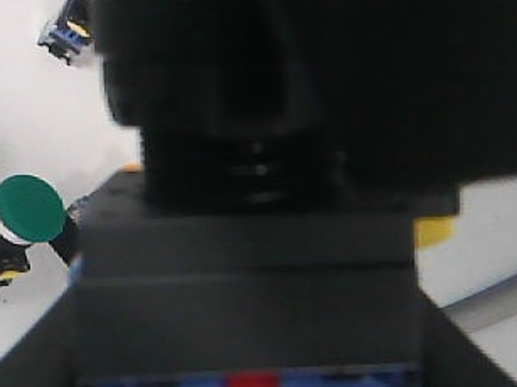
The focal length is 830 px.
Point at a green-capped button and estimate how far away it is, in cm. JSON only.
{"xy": [31, 209], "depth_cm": 43.1}
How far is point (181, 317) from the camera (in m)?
0.081
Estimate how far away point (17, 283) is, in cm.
49.4
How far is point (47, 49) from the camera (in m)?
0.625
